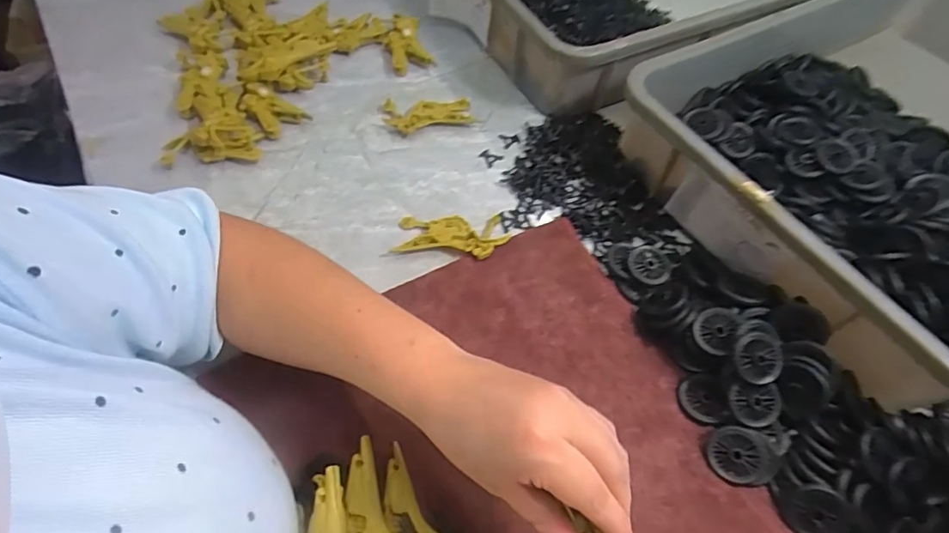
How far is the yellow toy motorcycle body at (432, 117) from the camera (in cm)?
56.5
